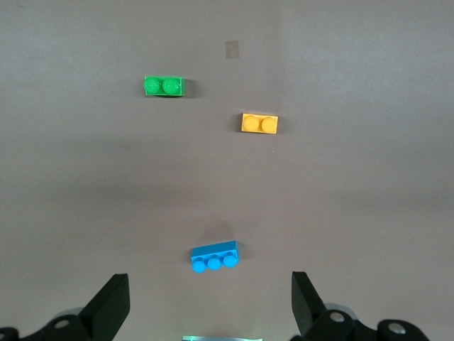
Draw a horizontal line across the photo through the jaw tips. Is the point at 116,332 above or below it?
Below.
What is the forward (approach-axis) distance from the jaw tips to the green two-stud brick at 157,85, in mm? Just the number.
316
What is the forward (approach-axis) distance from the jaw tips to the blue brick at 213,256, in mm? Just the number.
380
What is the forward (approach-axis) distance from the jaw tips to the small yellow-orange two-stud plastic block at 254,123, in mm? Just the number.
327
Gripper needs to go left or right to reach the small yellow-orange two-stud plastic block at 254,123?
right
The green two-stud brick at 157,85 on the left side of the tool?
Yes.
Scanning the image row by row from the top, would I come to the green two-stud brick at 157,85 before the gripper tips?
Yes.
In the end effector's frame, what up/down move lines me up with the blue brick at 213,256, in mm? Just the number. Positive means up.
-138
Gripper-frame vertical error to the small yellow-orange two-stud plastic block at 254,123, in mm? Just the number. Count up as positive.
120
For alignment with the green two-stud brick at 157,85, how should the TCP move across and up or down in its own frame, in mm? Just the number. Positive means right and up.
[-112, 184]
